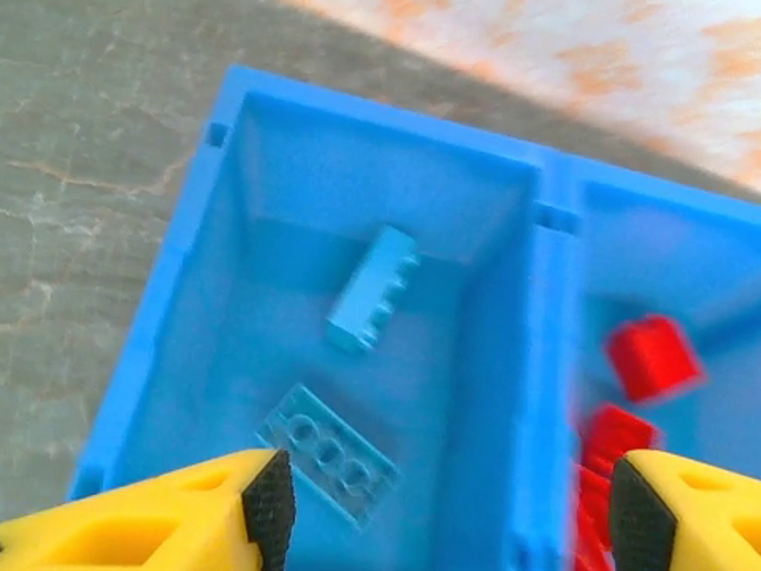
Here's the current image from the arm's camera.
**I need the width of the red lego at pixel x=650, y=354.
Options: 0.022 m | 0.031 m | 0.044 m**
0.044 m

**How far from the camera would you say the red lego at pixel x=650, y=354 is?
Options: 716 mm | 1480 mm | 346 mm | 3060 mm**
346 mm

